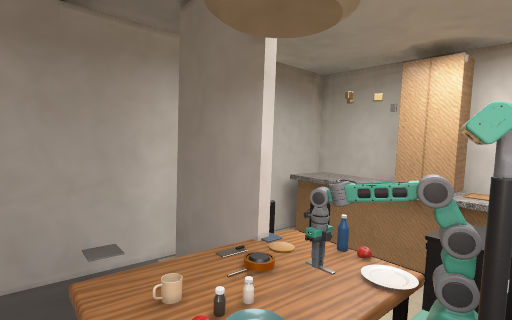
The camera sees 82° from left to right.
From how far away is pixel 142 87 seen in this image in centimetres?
317.3

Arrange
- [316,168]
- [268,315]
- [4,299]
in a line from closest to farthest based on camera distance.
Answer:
1. [268,315]
2. [4,299]
3. [316,168]

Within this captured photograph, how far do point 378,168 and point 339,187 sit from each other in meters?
3.743

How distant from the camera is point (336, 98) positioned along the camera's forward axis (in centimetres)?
499.1

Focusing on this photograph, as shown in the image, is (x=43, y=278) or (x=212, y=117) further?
(x=43, y=278)

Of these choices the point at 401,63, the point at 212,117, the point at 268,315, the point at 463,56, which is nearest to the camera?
the point at 268,315

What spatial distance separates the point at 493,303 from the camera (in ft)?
2.329

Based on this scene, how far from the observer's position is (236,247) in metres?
1.726

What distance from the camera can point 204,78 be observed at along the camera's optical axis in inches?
94.08

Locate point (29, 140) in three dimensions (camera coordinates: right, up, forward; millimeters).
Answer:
(-1998, 172, 2579)

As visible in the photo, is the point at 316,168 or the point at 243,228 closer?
the point at 243,228

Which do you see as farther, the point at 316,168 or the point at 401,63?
the point at 316,168

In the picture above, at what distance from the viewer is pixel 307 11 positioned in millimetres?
1342

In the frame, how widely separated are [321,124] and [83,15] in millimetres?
3808

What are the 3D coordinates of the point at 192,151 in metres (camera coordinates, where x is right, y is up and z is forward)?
(-0.557, 0.075, 2.563)

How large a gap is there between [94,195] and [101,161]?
0.349 metres

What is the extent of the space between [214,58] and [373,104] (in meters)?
3.075

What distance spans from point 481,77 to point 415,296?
8.683 ft

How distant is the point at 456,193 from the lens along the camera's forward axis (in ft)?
10.663

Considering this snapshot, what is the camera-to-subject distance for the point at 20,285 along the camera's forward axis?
2.617m

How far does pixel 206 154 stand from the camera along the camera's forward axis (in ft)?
7.826

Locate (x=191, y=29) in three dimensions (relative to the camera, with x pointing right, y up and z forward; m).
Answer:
(-0.561, 1.134, 2.541)

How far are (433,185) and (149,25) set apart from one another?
10.562 feet
